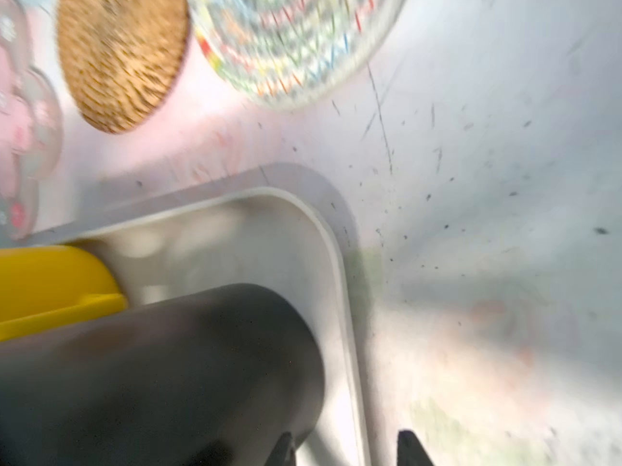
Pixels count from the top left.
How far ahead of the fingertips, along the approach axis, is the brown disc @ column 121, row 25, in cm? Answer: I'd say 15.3 cm.
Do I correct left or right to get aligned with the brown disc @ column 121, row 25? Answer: Left, no doubt.
